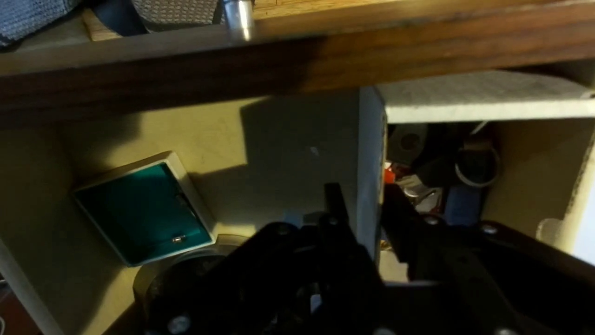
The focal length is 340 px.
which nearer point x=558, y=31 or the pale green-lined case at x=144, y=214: point x=558, y=31
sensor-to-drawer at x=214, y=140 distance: 22.5 centimetres
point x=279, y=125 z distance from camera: 21.9 centimetres
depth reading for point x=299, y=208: 24.8 centimetres
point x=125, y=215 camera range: 24.1 centimetres
